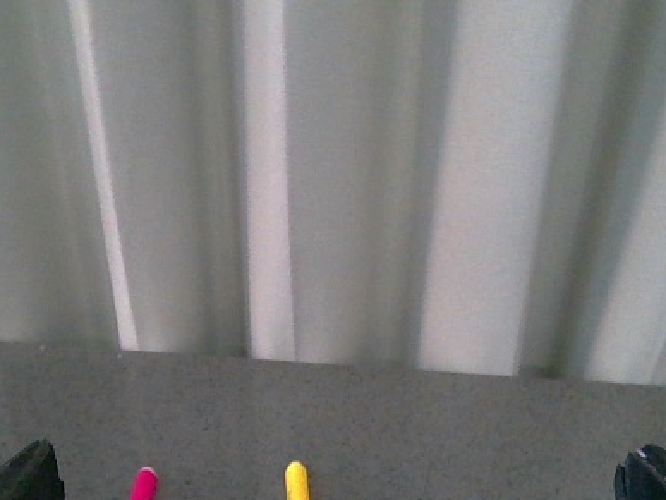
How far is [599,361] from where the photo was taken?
664mm

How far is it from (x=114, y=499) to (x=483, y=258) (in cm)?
36.0

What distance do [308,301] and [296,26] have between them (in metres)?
0.23

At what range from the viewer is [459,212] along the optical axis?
59.1cm

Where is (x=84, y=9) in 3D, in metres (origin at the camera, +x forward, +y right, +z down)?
(0.505, -0.183, -0.177)

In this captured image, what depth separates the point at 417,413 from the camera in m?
0.58

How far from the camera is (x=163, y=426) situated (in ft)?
1.81

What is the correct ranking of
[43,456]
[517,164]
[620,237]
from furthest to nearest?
[620,237]
[517,164]
[43,456]

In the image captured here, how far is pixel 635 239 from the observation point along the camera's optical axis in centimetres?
60.3

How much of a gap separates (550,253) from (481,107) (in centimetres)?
15.8

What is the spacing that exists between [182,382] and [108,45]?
293 mm

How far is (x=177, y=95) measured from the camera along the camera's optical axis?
57.4cm

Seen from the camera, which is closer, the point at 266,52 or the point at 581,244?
the point at 266,52

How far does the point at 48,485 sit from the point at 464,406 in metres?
0.54

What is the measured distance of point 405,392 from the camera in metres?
0.61

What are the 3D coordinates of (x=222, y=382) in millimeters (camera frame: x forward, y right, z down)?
(614, -101, 121)

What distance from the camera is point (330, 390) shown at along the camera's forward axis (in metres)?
0.61

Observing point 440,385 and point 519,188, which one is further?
point 440,385

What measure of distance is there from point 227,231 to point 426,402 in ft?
0.79

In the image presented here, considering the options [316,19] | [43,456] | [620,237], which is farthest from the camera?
[620,237]

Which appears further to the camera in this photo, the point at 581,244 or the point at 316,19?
the point at 581,244

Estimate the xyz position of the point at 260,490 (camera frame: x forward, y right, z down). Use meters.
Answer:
(0.487, -0.053, 0.177)

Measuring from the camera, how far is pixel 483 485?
503 mm
